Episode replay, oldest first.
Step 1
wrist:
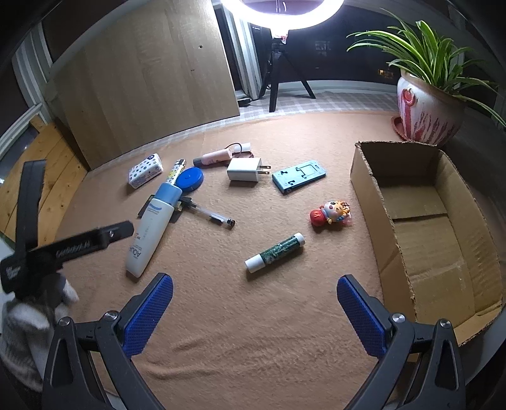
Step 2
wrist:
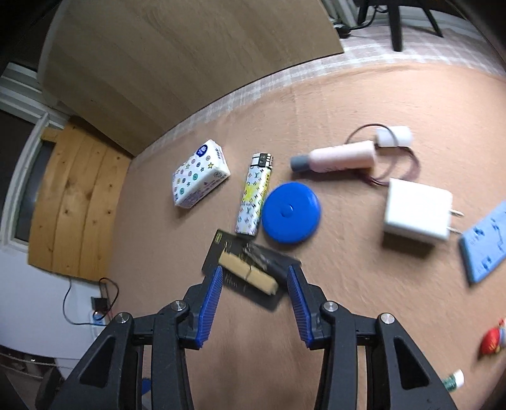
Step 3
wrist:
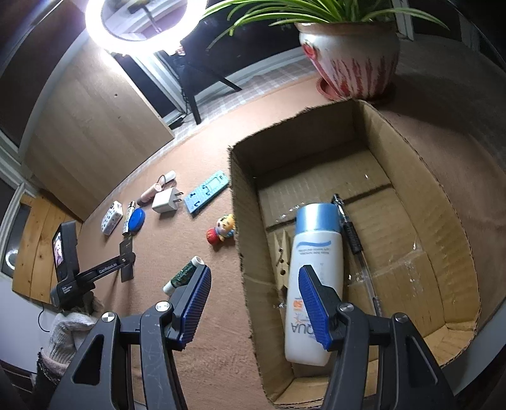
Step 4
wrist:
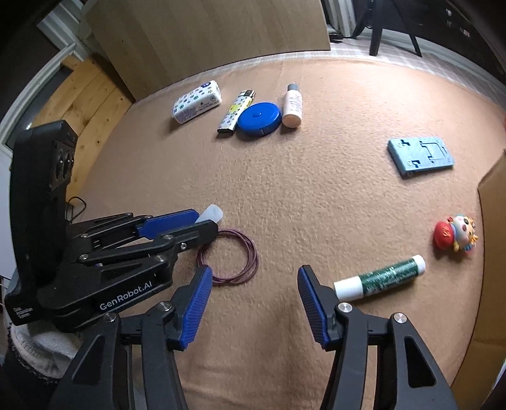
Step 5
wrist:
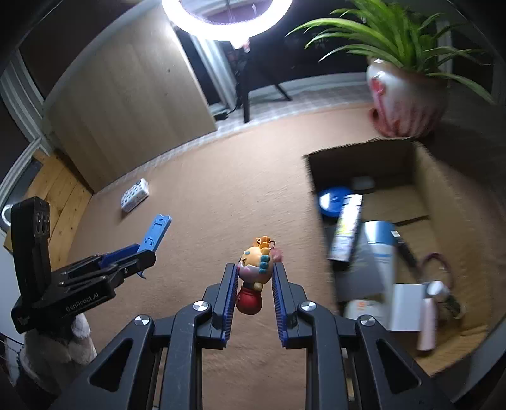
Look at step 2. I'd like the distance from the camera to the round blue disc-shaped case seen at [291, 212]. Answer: 151 mm
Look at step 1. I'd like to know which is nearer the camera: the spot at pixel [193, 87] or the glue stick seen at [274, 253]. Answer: The glue stick seen at [274, 253]
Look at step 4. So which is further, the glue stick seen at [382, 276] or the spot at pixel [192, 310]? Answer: The glue stick seen at [382, 276]
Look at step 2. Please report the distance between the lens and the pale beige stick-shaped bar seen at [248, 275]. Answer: 158 mm
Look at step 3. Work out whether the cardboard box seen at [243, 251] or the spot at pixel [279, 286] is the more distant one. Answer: The spot at pixel [279, 286]
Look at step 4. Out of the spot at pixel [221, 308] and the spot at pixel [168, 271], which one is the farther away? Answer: The spot at pixel [221, 308]
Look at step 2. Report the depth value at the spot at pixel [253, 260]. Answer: 164 mm
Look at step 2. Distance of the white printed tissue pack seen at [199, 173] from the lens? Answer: 206 mm
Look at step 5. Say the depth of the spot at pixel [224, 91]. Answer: 467 mm
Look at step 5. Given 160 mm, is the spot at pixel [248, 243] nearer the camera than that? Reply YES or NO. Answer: NO
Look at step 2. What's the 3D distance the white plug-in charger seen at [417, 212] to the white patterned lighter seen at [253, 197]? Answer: 136 mm
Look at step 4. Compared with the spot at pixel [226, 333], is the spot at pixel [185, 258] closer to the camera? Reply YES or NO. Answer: NO
